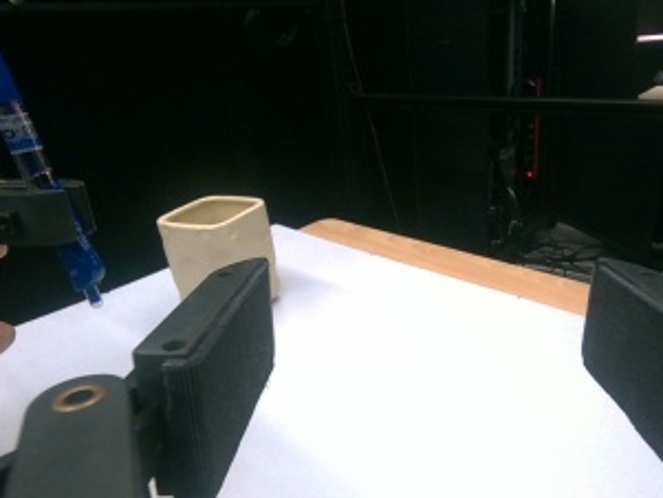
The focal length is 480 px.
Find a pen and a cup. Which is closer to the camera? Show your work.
Pen: pixel (23, 142), depth ≈ 20.0 cm
Cup: pixel (216, 250), depth ≈ 43.1 cm
Comparison: 20.0 < 43.1
Closer: pen
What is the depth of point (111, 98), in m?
1.09
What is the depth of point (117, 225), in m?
1.17
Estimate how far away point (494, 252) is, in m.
1.92
